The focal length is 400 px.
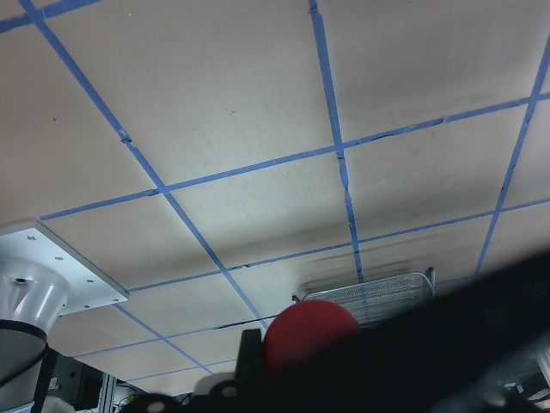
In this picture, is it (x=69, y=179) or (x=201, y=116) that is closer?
(x=201, y=116)

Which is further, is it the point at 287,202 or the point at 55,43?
the point at 287,202

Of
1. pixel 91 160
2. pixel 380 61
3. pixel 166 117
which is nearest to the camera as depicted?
pixel 380 61

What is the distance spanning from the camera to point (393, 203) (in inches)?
24.08

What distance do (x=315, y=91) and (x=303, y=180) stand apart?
0.474 feet

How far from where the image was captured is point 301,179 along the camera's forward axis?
1.794ft

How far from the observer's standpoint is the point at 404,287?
821mm

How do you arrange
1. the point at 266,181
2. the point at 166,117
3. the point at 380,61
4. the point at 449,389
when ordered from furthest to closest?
the point at 266,181, the point at 166,117, the point at 380,61, the point at 449,389

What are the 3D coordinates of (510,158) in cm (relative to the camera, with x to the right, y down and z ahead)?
(32.5, -6.6, 55.7)

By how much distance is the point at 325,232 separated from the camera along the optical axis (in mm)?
655

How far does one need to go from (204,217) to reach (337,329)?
18.71 inches

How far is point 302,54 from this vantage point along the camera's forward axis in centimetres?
40.0

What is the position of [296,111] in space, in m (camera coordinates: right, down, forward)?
(0.020, -0.108, 0.455)

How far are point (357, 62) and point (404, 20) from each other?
0.192 ft

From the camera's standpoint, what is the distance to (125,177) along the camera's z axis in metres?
0.510

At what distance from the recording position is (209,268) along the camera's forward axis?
707 millimetres

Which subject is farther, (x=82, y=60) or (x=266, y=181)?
(x=266, y=181)

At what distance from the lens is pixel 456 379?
0.098 m

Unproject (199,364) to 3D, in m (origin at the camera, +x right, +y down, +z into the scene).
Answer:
(-0.220, 0.442, 1.107)

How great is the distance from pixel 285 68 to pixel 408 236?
405 millimetres

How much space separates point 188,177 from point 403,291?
21.01 inches

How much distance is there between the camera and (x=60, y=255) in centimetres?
60.8

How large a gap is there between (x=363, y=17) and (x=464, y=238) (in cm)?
48.6
